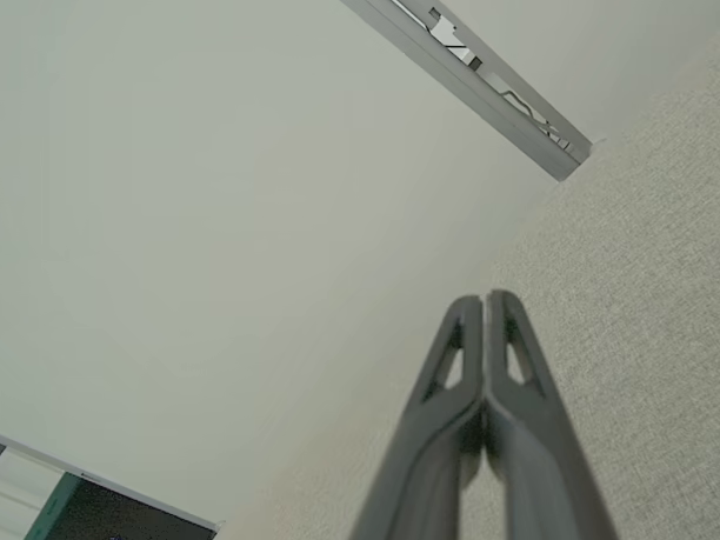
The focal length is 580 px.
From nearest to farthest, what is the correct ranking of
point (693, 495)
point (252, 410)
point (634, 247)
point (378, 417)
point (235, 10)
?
point (693, 495) < point (634, 247) < point (378, 417) < point (235, 10) < point (252, 410)

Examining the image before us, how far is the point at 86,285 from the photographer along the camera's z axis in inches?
36.08

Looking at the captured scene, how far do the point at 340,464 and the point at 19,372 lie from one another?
2.381 ft

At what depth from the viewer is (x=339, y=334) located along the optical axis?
906 mm

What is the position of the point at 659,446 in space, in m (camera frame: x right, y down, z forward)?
(0.113, 0.068, 0.206)

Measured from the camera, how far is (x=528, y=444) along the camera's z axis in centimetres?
7.0

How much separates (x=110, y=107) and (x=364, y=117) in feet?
0.997

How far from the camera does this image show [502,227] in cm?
76.7

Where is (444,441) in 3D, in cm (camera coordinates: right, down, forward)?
(1.0, 2.2, 7.3)

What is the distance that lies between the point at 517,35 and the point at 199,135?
0.407 meters

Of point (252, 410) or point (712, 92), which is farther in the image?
point (252, 410)

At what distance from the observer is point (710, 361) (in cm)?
20.5

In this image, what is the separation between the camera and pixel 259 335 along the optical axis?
0.927m

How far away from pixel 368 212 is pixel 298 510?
0.393m

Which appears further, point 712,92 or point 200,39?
point 200,39

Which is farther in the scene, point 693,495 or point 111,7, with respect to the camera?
point 111,7

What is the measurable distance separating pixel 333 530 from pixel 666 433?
277mm

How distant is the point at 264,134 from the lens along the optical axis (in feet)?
2.493

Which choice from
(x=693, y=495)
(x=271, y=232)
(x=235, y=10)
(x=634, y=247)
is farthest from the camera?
(x=271, y=232)

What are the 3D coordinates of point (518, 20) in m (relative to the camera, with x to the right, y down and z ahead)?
(0.178, -0.286, 0.640)

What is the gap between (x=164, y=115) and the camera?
76.5cm

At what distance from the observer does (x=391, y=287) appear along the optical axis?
848 mm

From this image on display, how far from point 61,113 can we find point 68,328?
0.337 metres
